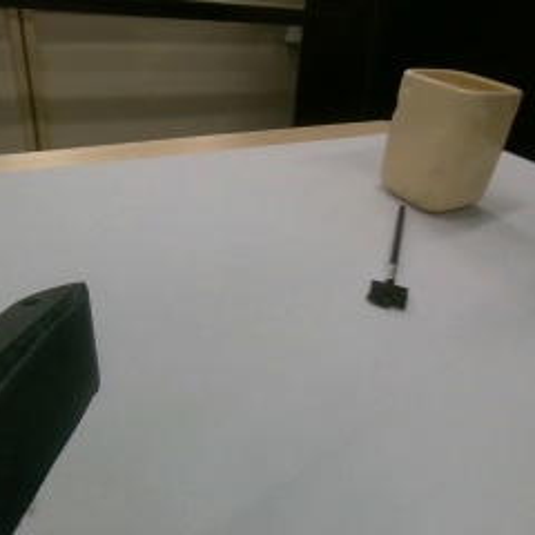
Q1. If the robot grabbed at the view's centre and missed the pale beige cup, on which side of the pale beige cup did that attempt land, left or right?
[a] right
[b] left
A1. b

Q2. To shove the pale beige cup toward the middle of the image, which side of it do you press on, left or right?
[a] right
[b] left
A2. a

